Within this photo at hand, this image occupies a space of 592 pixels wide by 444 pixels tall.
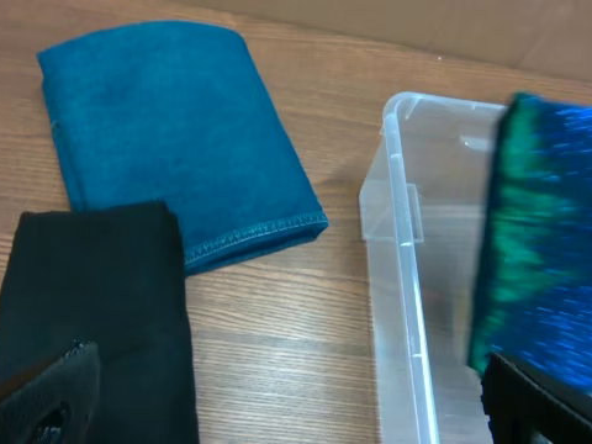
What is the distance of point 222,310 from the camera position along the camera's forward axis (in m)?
0.388

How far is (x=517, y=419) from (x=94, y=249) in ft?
1.026

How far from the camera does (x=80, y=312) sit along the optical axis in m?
0.303

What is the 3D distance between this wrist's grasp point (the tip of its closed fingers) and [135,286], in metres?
0.248

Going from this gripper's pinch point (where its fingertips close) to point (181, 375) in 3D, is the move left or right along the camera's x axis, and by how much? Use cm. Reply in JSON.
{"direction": "left", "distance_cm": 8.6}

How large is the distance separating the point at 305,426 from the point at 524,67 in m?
0.617

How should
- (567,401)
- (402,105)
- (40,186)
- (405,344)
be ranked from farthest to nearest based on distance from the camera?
1. (40,186)
2. (402,105)
3. (405,344)
4. (567,401)

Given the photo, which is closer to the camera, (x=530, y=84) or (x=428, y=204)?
(x=428, y=204)

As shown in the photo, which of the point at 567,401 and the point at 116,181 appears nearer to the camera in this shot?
the point at 567,401

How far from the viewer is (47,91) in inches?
16.20

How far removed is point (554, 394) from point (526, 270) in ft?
0.721

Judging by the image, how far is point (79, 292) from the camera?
306 mm

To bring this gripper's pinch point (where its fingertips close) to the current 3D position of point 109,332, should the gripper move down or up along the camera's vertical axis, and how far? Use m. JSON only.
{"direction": "down", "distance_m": 0.050}

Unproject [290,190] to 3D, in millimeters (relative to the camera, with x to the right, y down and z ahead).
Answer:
(-6, -32, 403)

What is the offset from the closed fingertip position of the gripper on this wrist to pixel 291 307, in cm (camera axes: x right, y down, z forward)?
(-0.2, 5.2, 30.5)

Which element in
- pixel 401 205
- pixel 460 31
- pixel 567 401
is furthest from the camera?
pixel 460 31

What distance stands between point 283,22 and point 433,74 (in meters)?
0.233

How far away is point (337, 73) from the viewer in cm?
55.6

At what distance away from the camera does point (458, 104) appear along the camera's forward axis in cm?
37.4

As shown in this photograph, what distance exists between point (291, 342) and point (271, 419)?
0.070 meters

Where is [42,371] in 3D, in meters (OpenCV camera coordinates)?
(-0.048, 0.029, 0.075)

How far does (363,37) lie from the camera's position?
59.9 centimetres

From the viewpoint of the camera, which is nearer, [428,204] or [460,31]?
[428,204]

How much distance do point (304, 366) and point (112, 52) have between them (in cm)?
37.6

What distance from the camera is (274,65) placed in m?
0.543

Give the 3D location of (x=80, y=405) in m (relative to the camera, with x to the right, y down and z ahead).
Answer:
(-0.048, 0.041, 0.087)

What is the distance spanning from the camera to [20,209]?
0.395m
